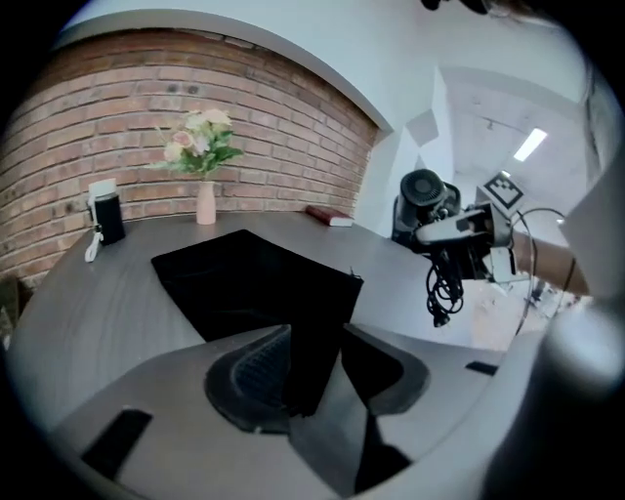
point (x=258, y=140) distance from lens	18.9 in
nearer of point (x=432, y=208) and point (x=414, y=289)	Point (x=432, y=208)
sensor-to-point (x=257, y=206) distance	24.4 in
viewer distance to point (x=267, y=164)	21.9 in
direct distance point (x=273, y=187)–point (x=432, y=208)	24.0 in
